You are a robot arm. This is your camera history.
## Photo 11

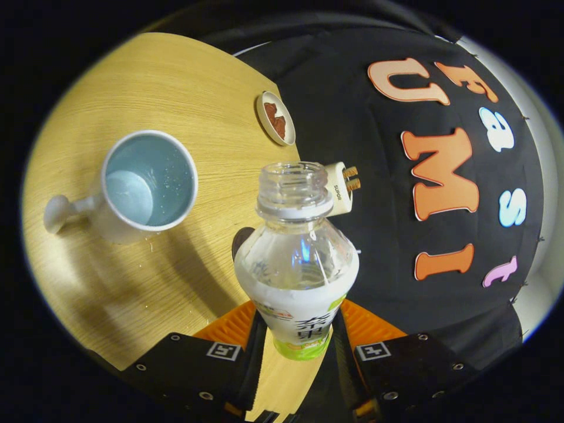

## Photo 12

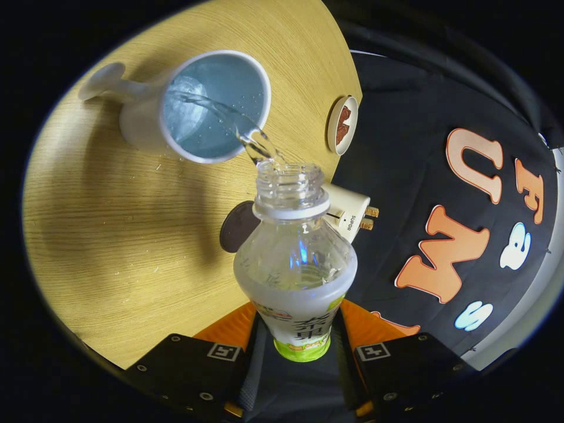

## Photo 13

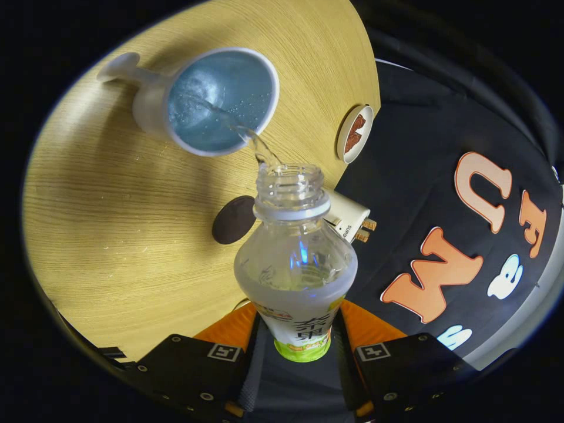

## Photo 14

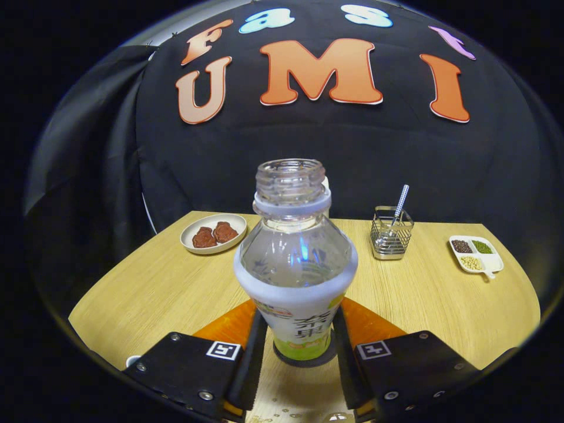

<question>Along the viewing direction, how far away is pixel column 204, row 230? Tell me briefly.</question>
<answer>Looks like 51.3 centimeters.</answer>
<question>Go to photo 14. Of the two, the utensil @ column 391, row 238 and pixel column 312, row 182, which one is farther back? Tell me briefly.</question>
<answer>I think the utensil @ column 391, row 238.</answer>
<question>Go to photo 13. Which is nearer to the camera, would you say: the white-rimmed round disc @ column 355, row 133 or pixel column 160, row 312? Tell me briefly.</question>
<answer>Closer: pixel column 160, row 312</answer>
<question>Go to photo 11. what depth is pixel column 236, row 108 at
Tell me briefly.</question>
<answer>Looks like 39.9 centimeters.</answer>
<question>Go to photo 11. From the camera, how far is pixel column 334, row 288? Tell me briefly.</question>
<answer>Somewhere near 7.5 centimeters.</answer>
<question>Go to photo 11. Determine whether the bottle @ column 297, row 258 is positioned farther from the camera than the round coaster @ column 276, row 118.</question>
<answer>no</answer>
